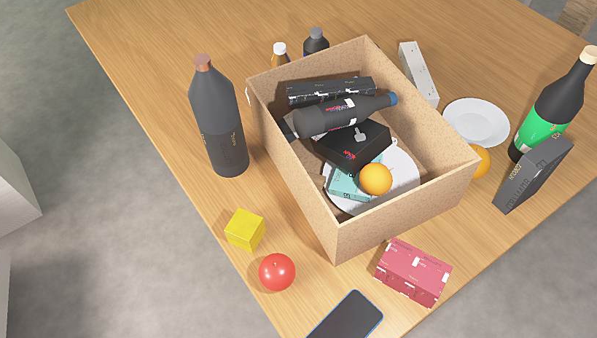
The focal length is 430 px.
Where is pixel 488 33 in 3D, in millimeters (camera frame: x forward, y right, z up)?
(1236, 542, 385)

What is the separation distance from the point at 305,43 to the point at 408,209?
0.511m

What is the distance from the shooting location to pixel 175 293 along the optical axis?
4.927ft

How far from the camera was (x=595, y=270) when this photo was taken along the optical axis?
4.898 ft

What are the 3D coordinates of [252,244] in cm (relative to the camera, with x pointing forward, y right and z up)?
(86.0, -9.1, -14.9)

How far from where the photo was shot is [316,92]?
0.918m

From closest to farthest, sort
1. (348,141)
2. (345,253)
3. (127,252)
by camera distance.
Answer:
1. (345,253)
2. (348,141)
3. (127,252)

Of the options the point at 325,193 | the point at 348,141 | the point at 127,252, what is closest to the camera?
the point at 348,141

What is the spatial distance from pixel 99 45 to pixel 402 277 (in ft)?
3.503

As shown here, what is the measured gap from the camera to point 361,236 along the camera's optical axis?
799 mm

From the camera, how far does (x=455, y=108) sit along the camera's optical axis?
1064 mm

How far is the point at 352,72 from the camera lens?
1.065 metres

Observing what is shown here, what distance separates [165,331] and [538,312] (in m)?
1.227

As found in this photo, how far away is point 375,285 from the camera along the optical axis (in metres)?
0.835

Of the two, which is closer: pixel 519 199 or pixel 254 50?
pixel 519 199

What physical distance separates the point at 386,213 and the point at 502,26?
2.666 feet

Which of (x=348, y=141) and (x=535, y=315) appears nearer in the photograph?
(x=348, y=141)

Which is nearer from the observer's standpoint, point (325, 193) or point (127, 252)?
point (325, 193)

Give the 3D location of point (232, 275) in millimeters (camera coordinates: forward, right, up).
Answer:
(1530, -233, -376)

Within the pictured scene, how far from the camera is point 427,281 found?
0.761 m

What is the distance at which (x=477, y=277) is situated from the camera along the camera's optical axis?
1.494 m

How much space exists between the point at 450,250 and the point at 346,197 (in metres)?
0.234

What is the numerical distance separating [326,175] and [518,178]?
1.247ft
